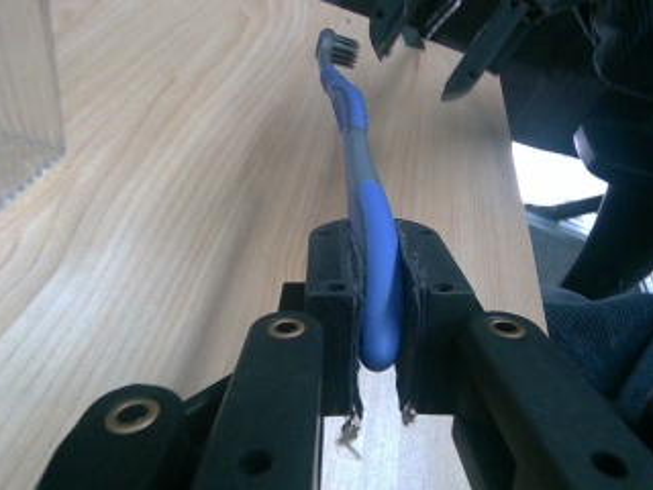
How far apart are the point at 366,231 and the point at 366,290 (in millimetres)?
14

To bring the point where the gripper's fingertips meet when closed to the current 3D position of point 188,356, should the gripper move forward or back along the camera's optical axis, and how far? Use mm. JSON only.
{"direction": "forward", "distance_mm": 62}

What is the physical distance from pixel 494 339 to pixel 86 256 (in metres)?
0.180

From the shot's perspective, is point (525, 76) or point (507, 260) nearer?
point (507, 260)

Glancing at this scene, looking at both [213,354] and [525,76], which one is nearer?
[213,354]

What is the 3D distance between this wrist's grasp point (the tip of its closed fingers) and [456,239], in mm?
165

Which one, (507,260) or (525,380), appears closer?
(525,380)

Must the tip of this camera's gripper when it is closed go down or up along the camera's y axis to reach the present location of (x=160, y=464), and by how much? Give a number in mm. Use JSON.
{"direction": "down", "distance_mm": 17}

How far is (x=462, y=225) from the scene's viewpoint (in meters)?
0.274

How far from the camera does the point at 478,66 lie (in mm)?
161

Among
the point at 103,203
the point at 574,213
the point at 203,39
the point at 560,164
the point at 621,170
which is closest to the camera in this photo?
the point at 103,203

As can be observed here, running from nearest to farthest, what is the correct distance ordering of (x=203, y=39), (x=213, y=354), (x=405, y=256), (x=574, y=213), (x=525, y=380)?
1. (x=525, y=380)
2. (x=405, y=256)
3. (x=213, y=354)
4. (x=203, y=39)
5. (x=574, y=213)

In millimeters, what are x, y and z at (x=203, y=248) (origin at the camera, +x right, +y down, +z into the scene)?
(-59, 2, 211)

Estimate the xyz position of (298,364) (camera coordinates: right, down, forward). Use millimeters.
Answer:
(-4, 17, 65)

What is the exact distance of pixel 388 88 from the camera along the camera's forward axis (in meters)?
0.369

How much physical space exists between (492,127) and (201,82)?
0.781 feet

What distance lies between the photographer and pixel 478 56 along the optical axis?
0.160m

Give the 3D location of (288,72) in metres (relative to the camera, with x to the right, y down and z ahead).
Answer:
(-0.029, -0.133, 0.342)

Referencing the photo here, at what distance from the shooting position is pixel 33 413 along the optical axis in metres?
0.148

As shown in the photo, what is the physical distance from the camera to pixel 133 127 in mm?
254

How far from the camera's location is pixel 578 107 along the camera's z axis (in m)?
1.184

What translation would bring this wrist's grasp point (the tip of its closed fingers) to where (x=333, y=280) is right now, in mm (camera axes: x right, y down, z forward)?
(-9, -1, -31)

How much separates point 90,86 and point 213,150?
0.087m

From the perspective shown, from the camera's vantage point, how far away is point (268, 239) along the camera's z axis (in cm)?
22.5

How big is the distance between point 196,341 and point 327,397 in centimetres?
11.2

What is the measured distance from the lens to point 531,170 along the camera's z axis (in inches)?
55.87

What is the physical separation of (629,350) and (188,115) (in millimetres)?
319
